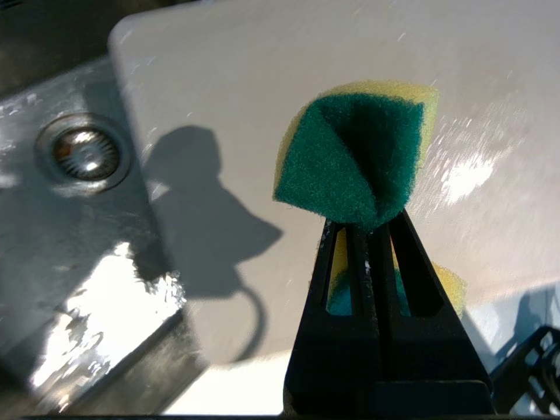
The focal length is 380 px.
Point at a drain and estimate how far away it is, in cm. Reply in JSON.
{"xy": [81, 146], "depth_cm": 56.3}
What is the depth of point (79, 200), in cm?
54.9
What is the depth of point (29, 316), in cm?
49.5
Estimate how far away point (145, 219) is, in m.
0.58
